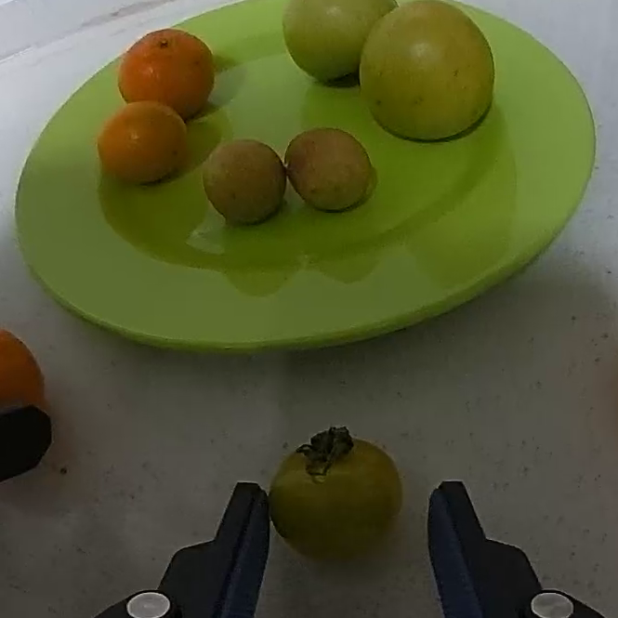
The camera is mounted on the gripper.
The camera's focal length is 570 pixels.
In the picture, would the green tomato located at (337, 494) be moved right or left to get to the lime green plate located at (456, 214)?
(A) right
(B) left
A

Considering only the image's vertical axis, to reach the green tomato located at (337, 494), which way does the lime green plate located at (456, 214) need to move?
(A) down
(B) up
A

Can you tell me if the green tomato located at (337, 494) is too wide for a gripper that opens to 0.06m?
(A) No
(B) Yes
A

